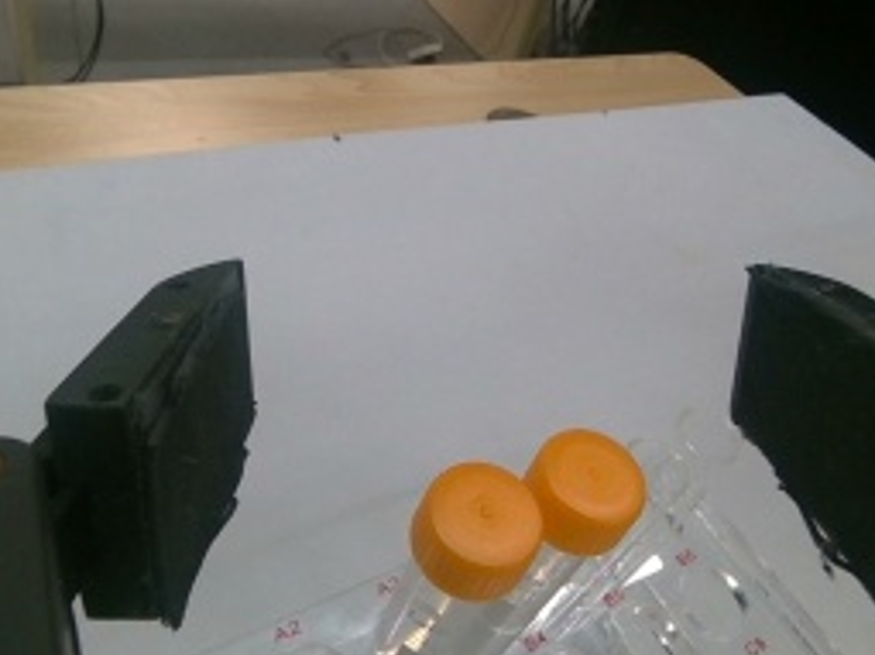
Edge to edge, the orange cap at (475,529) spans two centimetres.
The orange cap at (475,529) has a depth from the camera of twelve centimetres.
